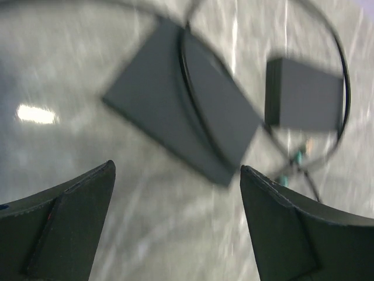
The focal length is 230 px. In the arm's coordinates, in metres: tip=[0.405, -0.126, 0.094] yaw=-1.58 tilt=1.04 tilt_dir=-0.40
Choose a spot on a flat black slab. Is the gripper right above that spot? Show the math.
Flat black slab: at (169, 117)
Spot straight below the gripper: (135, 163)
Offset right in the image ~ 0.022 m
Offset up in the image ~ 0.042 m
Image right, in the arm's axes = (cos(yaw), sin(yaw)) = (cos(-1.58), sin(-1.58)) = (-0.009, -1.000)
Image up, in the arm's axes = (-sin(yaw), cos(yaw)) = (1.000, -0.009)
Move = offset right * image right + offset up * image up = 0.022 * (-0.009, -1.000) + 0.042 * (1.000, -0.009) = (0.042, -0.022) m
Target = tip + move = (0.405, -0.126) + (0.042, -0.022) = (0.447, -0.148) m
Length of the move = sqrt(0.042**2 + (-0.022)**2) = 0.047 m
Lined up (within 0.02 m)? 0.047 >= 0.02, so no
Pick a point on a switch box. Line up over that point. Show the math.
Switch box: at (304, 94)
Spot straight below the gripper: (135, 163)
Offset right in the image ~ 0.226 m
Offset up in the image ~ 0.091 m
Image right, in the arm's axes = (cos(yaw), sin(yaw)) = (cos(-1.58), sin(-1.58)) = (-0.009, -1.000)
Image up, in the arm's axes = (-sin(yaw), cos(yaw)) = (1.000, -0.009)
Move = offset right * image right + offset up * image up = 0.226 * (-0.009, -1.000) + 0.091 * (1.000, -0.009) = (0.089, -0.227) m
Target = tip + move = (0.405, -0.126) + (0.089, -0.227) = (0.494, -0.353) m
Length of the move = sqrt(0.089**2 + (-0.227)**2) = 0.244 m
Lined up before moving (within 0.02 m)? 0.244 >= 0.02, so no
